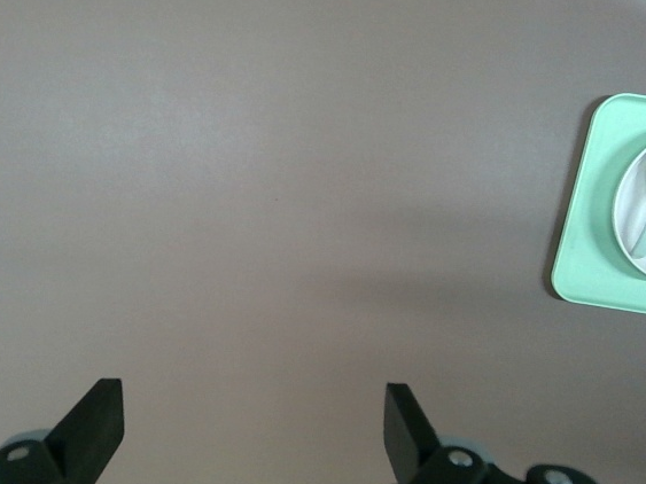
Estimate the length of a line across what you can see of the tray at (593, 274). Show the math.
True size ≈ 25.3 cm
Edge pixels: (598, 108), (598, 305)
Apparent size = 305 - 108 = 197 px
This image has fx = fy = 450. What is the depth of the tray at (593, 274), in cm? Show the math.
Depth = focal length * true size / apparent size = 450 * 25.3 / 197 = 57.8 cm
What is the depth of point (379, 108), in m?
0.56
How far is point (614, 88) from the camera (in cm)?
54.5
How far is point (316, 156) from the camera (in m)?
0.57
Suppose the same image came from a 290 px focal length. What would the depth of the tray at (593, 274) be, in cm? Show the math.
Depth = focal length * true size / apparent size = 290 * 25.3 / 197 = 37.2 cm
